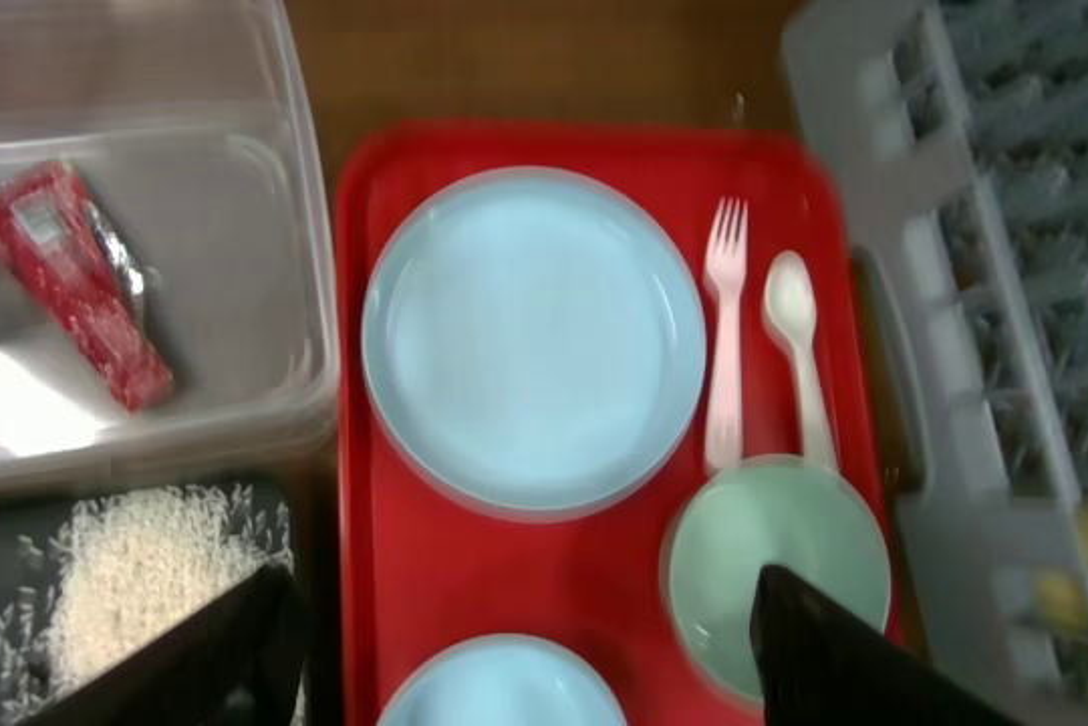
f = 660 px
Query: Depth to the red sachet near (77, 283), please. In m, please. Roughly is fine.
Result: 0.32
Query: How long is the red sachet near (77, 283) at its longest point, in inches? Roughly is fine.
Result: 5
